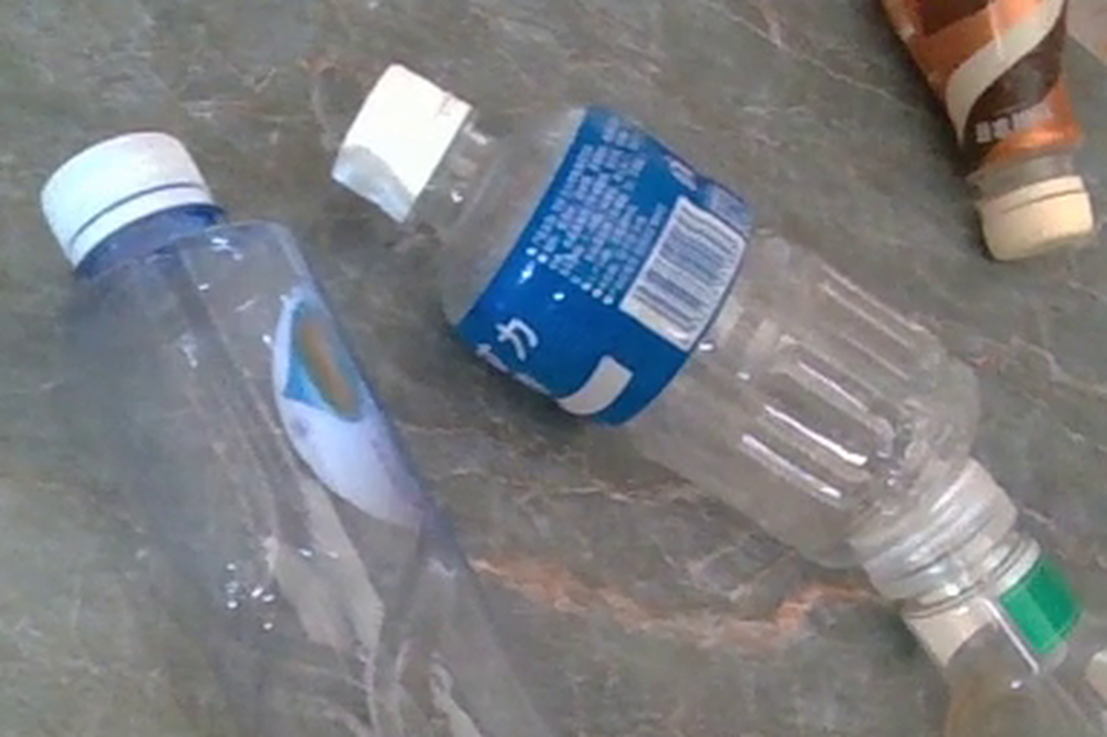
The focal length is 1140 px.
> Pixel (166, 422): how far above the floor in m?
0.044
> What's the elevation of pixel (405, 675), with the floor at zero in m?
0.052
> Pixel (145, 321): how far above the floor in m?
0.046
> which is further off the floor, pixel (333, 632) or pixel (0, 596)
pixel (333, 632)
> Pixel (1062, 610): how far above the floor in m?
0.048
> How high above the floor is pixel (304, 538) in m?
0.051
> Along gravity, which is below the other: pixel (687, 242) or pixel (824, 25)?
pixel (824, 25)
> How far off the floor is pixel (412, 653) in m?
0.052
